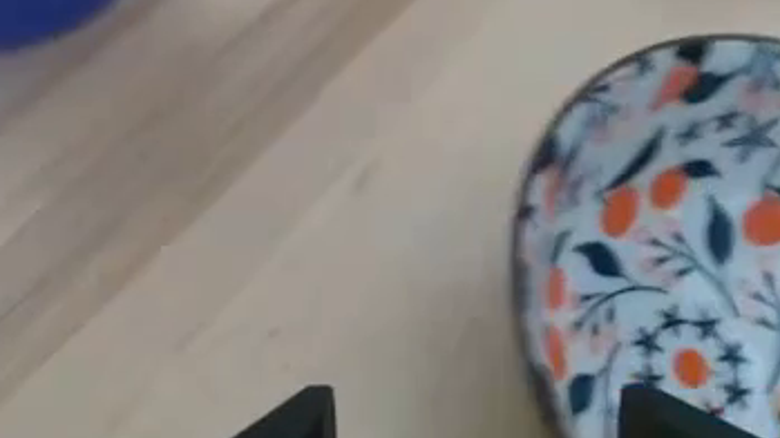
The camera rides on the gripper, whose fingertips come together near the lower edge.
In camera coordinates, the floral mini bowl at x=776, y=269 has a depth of 18 centimetres.
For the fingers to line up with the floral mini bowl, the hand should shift 8 centimetres to the right.
